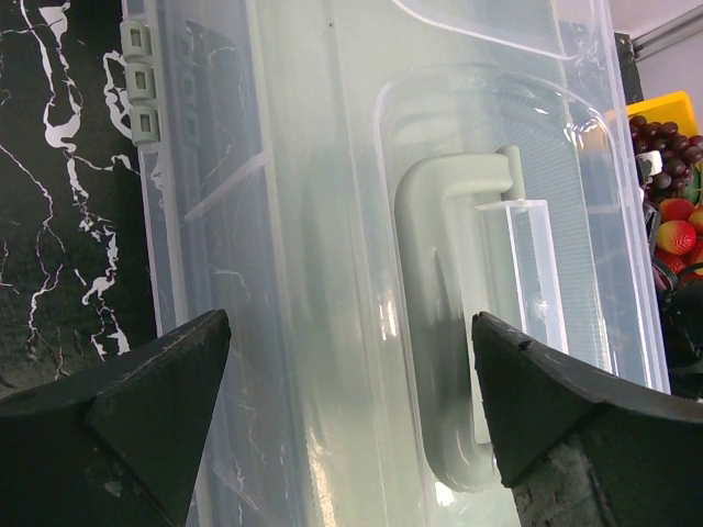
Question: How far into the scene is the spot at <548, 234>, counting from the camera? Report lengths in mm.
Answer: 166mm or so.

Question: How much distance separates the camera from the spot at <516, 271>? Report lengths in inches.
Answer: Approximately 6.3in.

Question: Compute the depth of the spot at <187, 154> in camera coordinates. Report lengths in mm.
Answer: Maybe 163mm.

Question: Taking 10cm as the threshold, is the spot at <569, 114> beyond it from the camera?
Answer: Yes.

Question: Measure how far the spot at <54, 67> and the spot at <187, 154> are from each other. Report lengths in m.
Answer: Around 0.188m, point to point.

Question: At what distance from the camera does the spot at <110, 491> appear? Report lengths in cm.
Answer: Looks like 7.8cm.

